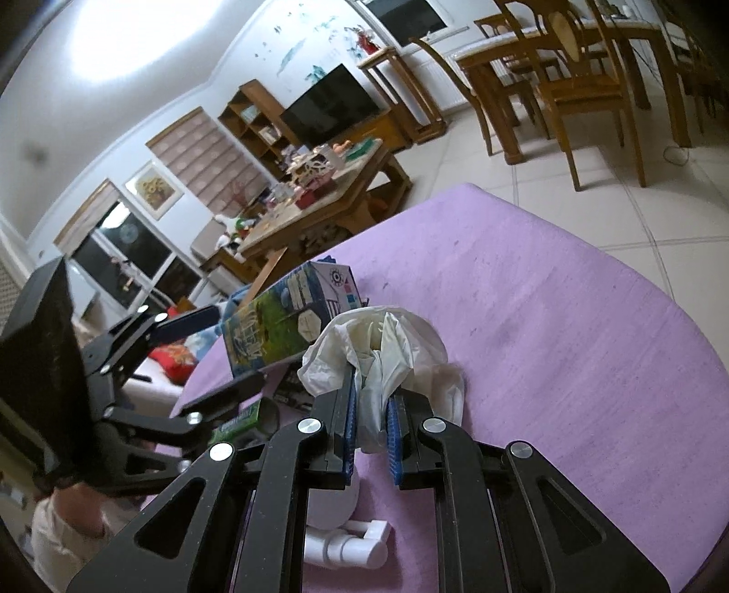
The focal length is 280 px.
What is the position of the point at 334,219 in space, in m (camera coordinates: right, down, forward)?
(-0.185, -0.507, 1.616)

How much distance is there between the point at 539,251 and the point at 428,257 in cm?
8.6

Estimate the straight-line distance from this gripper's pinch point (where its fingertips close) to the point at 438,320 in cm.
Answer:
6.6

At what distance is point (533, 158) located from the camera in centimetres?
139.9

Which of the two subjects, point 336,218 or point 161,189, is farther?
point 161,189

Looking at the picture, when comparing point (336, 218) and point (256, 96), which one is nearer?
point (336, 218)

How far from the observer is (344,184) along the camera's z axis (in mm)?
1590

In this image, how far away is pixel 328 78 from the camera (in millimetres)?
2476

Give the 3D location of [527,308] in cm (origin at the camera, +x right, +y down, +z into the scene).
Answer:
(8.8, 0.2, 13.6)

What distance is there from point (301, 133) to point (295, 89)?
70.7 cm

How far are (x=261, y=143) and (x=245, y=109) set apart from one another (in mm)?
659

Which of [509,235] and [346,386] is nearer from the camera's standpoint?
[346,386]

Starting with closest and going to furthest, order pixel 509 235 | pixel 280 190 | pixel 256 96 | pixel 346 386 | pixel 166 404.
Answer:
pixel 346 386
pixel 509 235
pixel 166 404
pixel 280 190
pixel 256 96

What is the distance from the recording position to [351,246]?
12.03 inches

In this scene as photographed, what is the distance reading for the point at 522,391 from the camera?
0.110 metres

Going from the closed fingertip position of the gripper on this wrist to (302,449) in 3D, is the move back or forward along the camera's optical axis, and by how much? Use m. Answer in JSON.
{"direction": "back", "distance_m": 0.059}

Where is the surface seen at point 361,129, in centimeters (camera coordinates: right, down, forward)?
(-4.5, -199.3, 278.0)

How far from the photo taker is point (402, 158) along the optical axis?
269.1 cm

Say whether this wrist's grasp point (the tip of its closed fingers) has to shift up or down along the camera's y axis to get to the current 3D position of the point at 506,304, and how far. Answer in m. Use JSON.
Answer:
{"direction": "up", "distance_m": 0.037}

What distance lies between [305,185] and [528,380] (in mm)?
2074

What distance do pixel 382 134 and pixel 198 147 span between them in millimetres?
2709

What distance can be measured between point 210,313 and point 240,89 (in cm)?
430.9

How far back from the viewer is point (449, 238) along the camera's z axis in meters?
0.212

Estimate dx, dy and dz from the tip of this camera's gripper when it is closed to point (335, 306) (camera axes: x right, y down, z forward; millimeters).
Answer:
(-19, -35, 31)

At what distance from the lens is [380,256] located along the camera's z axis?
25.3 centimetres

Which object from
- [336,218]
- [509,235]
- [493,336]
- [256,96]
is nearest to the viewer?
[493,336]

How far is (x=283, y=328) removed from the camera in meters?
0.176
